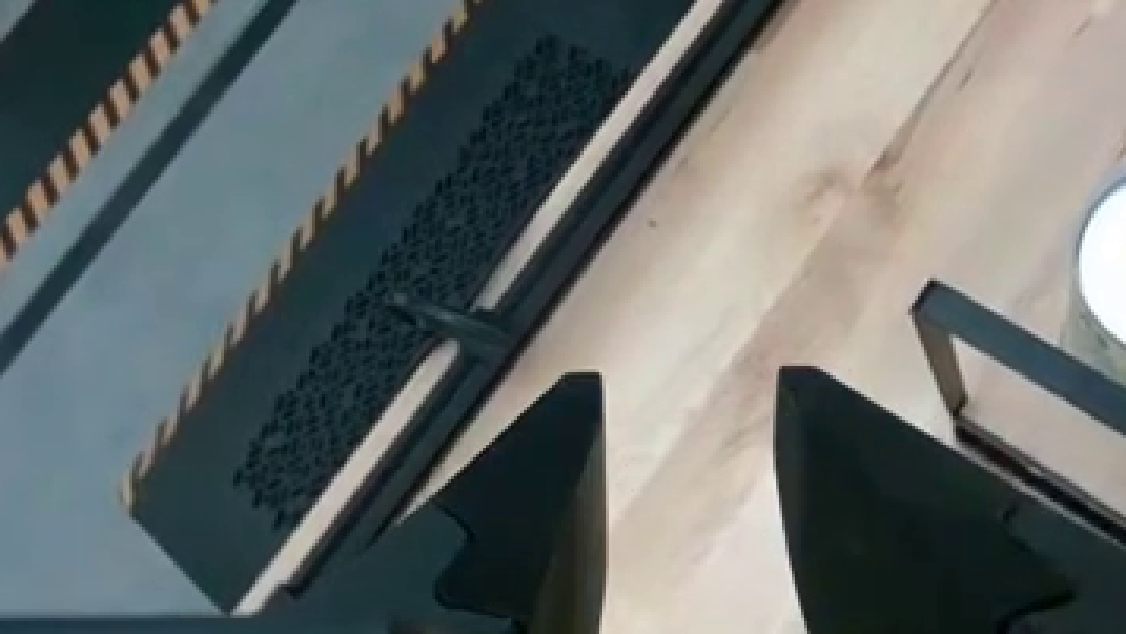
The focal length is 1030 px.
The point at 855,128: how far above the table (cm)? It's 0.0 centimetres up.
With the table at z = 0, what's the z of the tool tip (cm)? I'd estimate 35.9 centimetres.
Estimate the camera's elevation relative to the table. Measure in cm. It's 46.3 centimetres up.
